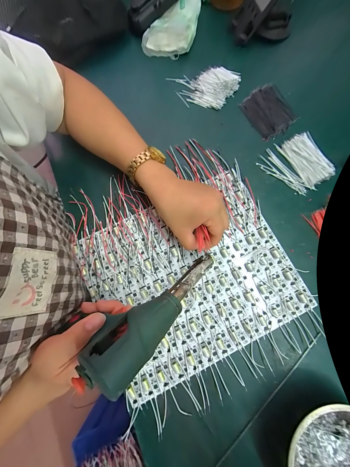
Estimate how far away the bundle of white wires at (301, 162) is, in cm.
28.2
